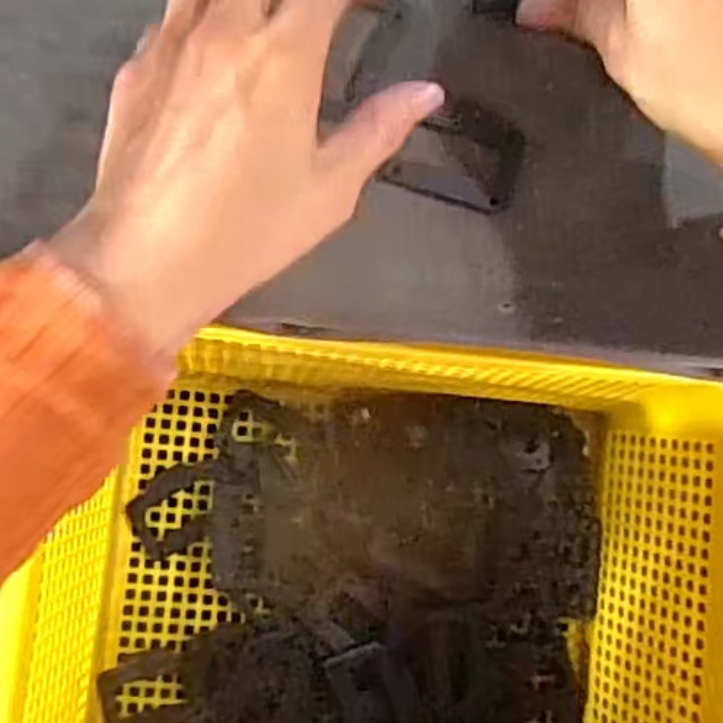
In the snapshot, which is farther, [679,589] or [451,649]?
[451,649]

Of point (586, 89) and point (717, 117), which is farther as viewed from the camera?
point (586, 89)

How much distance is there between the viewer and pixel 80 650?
450 millimetres

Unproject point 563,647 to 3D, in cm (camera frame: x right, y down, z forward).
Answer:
(10.6, 15.0, 48.4)

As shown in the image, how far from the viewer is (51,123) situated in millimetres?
330

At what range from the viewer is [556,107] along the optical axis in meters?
0.342

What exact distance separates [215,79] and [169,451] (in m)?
0.247

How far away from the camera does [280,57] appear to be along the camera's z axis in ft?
0.852

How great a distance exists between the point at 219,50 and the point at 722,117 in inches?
6.14

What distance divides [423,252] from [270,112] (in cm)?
10.2

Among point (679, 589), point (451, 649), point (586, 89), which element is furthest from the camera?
point (451, 649)

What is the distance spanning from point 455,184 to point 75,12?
158mm

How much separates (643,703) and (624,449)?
0.395 ft

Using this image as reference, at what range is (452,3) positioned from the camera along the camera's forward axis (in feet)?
1.108

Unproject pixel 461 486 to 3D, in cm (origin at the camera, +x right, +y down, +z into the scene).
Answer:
(5.1, 6.3, 46.7)

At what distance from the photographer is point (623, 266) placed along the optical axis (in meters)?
0.347

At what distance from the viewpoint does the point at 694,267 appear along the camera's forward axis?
342 millimetres

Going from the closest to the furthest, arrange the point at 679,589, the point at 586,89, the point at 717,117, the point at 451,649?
the point at 717,117 < the point at 586,89 < the point at 679,589 < the point at 451,649

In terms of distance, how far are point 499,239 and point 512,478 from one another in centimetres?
16.9

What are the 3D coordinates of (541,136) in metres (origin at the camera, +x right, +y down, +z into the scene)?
(0.069, -0.087, 0.343)

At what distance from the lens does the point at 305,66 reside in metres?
0.265

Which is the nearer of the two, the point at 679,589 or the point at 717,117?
the point at 717,117

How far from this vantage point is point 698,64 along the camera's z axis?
0.276 meters
